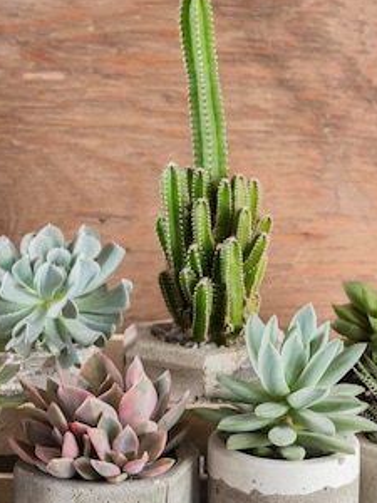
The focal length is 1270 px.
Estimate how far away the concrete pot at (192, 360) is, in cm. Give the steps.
Opposite edges: (123, 333), (245, 369)
True size: about 9.7 cm
Apparent size = sqrt((245 - 123)^2 + (369 - 333)^2) = 127 px
Distance from the camera = focal length * true size / apparent size = 1270 * 9.7 / 127 = 97.0 cm
